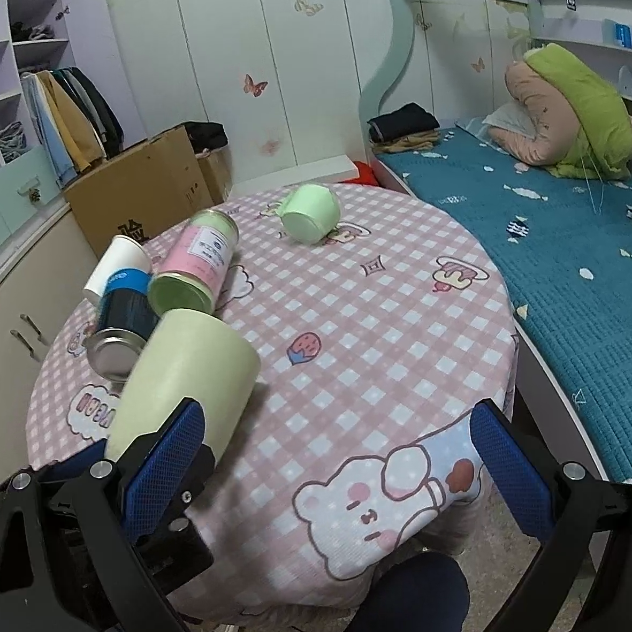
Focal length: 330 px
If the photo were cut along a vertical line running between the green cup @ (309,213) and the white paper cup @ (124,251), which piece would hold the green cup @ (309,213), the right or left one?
Right.
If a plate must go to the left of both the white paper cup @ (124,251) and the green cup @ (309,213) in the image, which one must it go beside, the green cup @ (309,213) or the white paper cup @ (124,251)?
The white paper cup.
